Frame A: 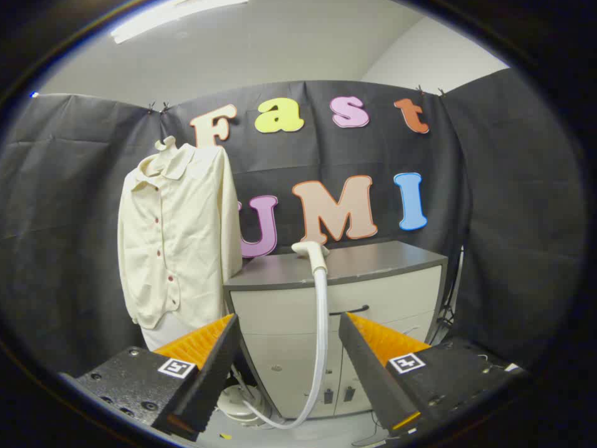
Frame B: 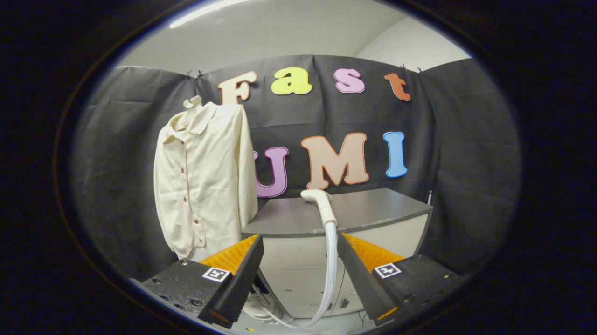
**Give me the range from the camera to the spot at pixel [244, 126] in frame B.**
41.0 cm

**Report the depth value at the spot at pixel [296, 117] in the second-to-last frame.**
87.9 cm

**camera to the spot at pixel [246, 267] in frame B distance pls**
7.9 cm

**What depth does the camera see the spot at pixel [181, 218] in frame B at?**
35.7 cm

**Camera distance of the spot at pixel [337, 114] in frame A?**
87.2 cm

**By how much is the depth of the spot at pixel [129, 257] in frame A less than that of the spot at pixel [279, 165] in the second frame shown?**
33.8 cm

